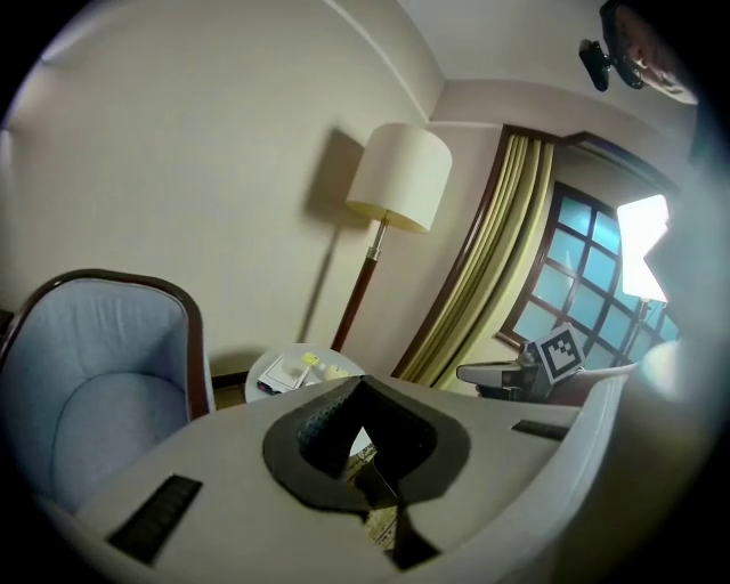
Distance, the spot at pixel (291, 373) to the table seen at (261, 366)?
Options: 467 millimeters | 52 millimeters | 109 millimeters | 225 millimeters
109 millimeters
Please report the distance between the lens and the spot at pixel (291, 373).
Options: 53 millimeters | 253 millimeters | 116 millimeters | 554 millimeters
554 millimeters
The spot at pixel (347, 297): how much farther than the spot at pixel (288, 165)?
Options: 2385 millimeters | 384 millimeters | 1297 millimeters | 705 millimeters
705 millimeters
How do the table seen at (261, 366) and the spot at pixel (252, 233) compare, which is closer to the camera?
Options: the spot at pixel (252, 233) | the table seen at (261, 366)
the table seen at (261, 366)
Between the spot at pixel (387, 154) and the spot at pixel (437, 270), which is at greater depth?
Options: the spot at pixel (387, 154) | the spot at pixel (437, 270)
the spot at pixel (437, 270)
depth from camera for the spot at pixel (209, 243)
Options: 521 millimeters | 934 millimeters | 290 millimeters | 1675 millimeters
521 millimeters
